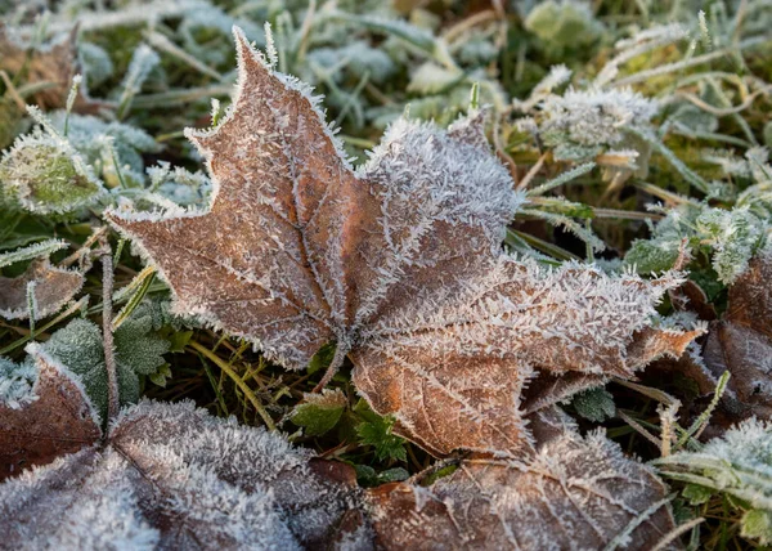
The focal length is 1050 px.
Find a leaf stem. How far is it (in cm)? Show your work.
Location: (108, 332)
Edge pixels: (104, 238), (108, 425)
Apparent size = √((108 − 104)² + (425 − 238)²) = 187 px
True size ≈ 3.6 cm
Depth = focal length × true size ÷ apparent size = 1050 × 3.6 ÷ 187 = 20.2 cm
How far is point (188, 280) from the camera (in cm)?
19.0
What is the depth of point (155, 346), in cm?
20.9
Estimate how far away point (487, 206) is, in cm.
20.3
